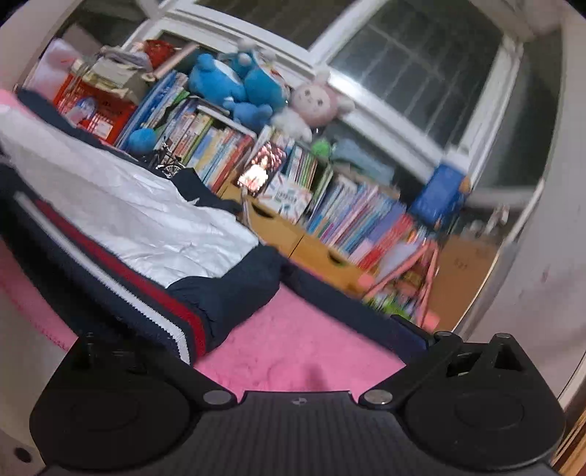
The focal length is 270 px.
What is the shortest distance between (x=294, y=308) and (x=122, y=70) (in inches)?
31.18

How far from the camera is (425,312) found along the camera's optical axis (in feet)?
1.88

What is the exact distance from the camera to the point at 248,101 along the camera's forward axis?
2.341 feet

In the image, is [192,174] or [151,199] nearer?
[151,199]

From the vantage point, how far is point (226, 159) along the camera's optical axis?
0.72m

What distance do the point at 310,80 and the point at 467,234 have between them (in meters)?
0.73

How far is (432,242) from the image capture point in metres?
0.58

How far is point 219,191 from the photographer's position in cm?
70.0

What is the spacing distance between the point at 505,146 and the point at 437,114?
34.0 cm

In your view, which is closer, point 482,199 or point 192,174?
point 192,174

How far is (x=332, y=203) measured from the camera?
753 mm

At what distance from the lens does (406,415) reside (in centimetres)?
4.9

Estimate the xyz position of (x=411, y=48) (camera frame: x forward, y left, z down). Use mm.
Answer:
(927, -516, -941)

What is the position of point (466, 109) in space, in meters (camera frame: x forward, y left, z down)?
(0.984, -0.786, -0.676)

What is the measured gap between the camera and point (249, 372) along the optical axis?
174mm

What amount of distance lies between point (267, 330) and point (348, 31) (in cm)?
108.0

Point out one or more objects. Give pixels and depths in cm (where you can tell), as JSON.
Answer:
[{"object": "pink blanket", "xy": [293, 329], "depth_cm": 29.6}, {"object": "jacket", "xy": [128, 212]}]

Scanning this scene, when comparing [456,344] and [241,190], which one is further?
[241,190]
